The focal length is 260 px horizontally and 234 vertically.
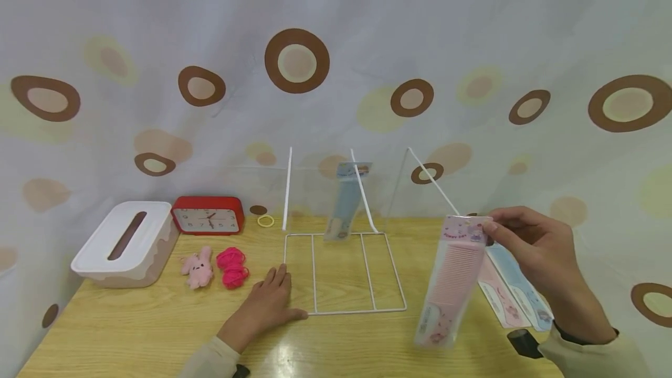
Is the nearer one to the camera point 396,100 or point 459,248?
point 459,248

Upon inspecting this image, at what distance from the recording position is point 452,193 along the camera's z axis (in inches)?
24.73

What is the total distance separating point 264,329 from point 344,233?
0.844 ft

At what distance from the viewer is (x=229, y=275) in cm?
53.1

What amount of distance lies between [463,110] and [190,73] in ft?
1.55

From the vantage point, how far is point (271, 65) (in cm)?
40.6

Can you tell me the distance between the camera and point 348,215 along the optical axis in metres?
0.54

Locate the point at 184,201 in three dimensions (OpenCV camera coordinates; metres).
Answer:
(-0.334, 0.029, 0.599)

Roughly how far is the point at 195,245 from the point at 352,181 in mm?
420

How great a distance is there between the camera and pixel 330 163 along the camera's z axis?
0.56 metres

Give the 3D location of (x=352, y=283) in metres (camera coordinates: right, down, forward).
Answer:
(0.049, 0.226, 0.568)

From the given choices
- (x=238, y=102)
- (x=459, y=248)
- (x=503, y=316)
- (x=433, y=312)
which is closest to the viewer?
(x=459, y=248)

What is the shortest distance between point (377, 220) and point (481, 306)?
0.966 feet

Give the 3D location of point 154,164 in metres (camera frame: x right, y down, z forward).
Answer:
(-0.358, -0.058, 0.530)

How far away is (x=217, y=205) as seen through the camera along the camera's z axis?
1.970 feet

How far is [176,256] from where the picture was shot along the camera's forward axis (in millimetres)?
586

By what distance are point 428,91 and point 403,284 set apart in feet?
1.47

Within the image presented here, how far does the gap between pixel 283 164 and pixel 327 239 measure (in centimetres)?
21.5

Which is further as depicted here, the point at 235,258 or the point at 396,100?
the point at 235,258

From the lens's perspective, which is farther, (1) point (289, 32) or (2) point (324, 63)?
(2) point (324, 63)

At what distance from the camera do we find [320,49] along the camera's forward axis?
0.39m

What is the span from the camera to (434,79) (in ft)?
1.44

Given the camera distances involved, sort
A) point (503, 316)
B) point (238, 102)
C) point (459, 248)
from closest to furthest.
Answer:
1. point (459, 248)
2. point (238, 102)
3. point (503, 316)
